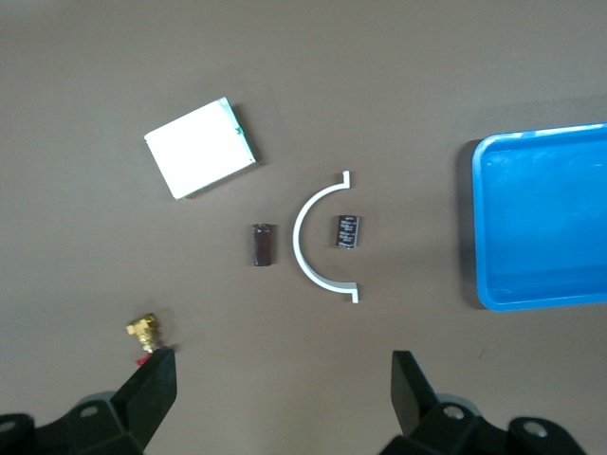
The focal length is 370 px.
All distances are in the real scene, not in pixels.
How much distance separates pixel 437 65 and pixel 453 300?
0.358 metres

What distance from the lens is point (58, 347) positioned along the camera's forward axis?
60.2 centimetres

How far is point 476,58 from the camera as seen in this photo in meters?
0.533

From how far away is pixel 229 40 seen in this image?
0.534 meters

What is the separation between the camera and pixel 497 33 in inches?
20.78

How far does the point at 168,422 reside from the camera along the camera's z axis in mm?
619

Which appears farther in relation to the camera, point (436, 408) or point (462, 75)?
point (462, 75)

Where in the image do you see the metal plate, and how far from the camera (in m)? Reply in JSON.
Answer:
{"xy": [199, 148], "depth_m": 0.518}

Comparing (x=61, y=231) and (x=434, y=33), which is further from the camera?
(x=61, y=231)

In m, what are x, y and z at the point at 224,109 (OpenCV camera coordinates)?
(-0.114, -0.170, 0.510)

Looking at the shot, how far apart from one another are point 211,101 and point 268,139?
4.03 inches

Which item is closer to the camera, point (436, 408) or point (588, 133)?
point (436, 408)

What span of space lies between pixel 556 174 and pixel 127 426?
24.99 inches

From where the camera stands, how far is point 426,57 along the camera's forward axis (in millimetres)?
533

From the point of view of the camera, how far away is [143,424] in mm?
123

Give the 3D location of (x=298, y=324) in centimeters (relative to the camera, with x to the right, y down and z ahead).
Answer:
(-1.3, 15.0, 59.2)

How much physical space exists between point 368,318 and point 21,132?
0.609m

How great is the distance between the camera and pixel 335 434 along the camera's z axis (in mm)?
618
